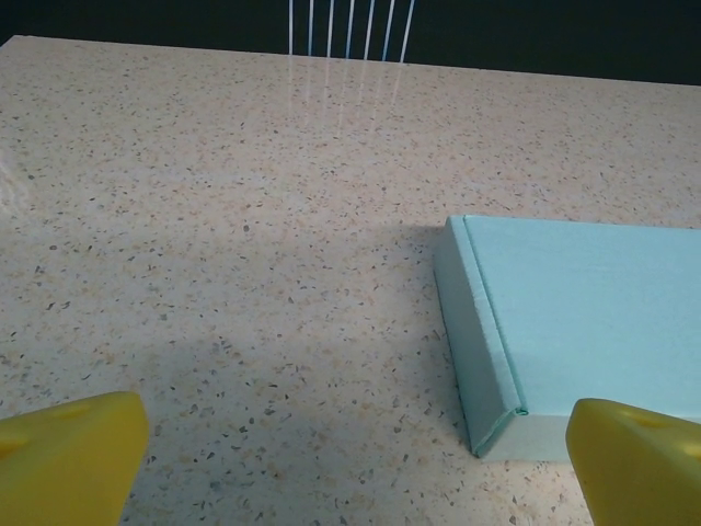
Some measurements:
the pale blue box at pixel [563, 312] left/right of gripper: Right
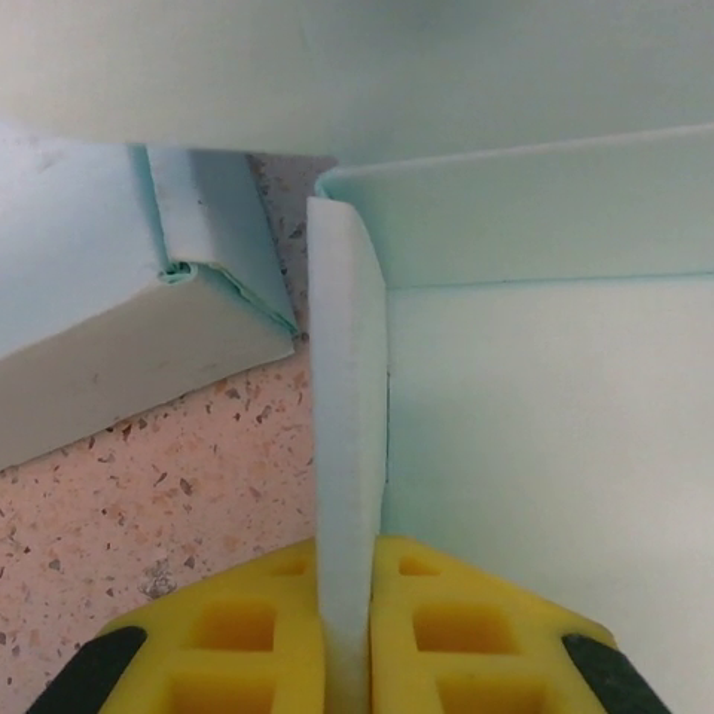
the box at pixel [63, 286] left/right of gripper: Left
